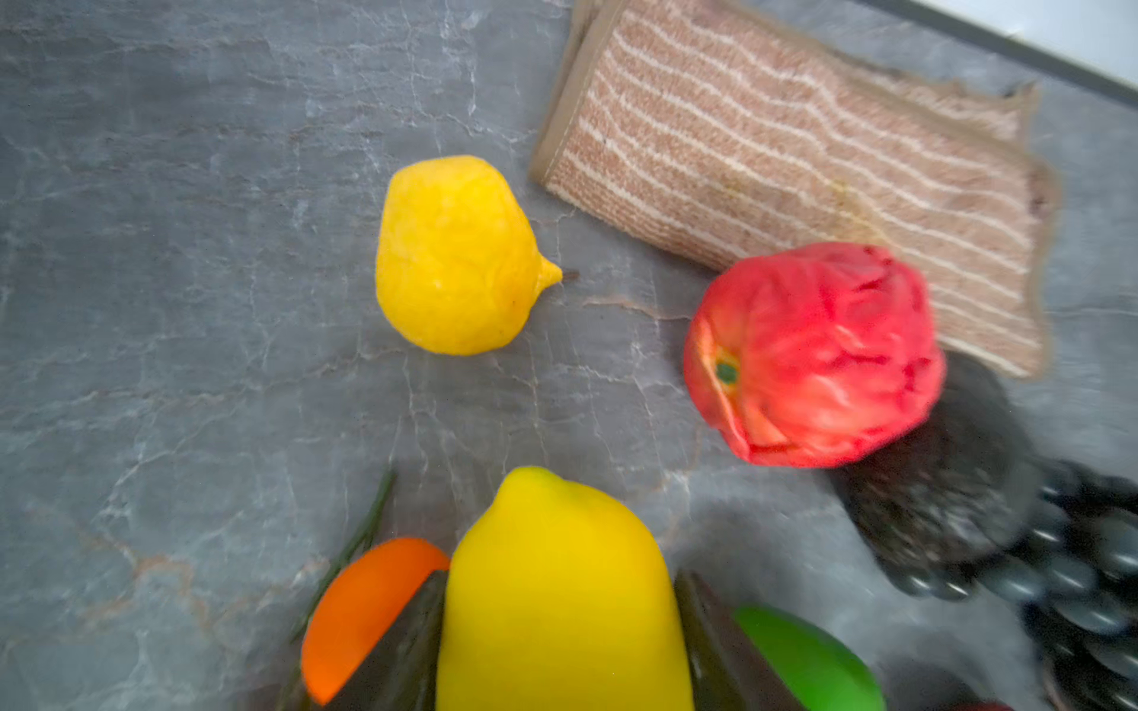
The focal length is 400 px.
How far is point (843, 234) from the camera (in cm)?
17.7
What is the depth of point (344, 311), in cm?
14.6
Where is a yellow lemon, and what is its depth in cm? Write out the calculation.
Position in the image: (464, 272)
Edges: (379, 302), (523, 214)
Apparent size = √((523 − 379)² + (302 − 214)²) = 169 px
Real size ≈ 4.9 cm
Depth = focal length × real size ÷ apparent size = 400 × 4.9 ÷ 169 = 11.6 cm
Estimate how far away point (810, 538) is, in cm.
17.0
